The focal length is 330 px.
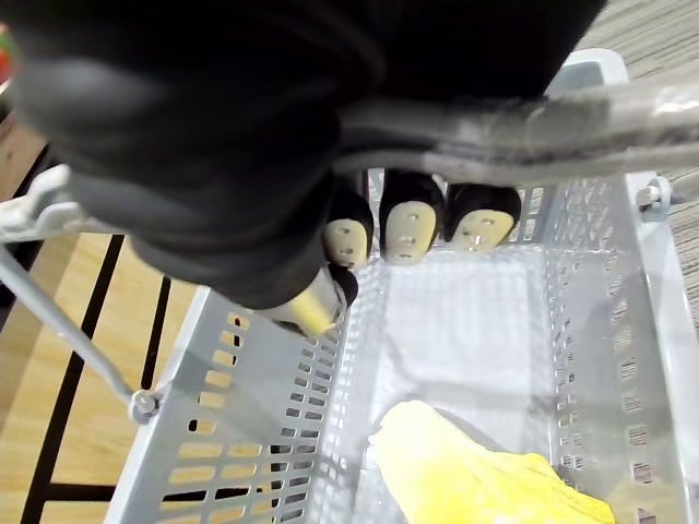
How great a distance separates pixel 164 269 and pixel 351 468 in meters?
0.314

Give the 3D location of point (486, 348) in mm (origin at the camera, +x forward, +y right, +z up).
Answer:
(330, 146, -74)

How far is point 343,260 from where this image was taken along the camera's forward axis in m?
0.102

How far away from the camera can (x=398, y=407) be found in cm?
30.2

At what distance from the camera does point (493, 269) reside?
35.8 centimetres

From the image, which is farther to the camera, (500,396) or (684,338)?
(500,396)

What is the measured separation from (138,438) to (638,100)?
238 mm

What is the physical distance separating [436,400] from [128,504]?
0.851 ft

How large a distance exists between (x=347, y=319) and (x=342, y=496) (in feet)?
0.557

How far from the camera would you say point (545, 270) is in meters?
0.325

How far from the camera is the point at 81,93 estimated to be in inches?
1.57

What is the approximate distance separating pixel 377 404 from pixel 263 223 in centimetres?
31.5

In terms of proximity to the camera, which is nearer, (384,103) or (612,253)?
(384,103)

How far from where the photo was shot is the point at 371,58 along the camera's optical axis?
5.5 centimetres

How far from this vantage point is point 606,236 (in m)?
0.178

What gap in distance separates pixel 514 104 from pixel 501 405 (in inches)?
12.02

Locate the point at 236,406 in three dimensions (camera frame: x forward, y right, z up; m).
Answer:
(0.237, -0.075, -0.095)

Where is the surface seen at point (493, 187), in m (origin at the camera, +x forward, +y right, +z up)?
(0.082, 0.038, 0.022)

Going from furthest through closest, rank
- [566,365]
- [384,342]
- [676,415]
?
1. [384,342]
2. [566,365]
3. [676,415]

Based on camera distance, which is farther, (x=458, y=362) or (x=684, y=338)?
(x=458, y=362)

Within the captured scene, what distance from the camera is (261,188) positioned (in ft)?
0.174

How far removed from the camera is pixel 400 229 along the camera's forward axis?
0.093 meters

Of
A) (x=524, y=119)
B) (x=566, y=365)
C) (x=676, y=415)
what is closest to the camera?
(x=524, y=119)
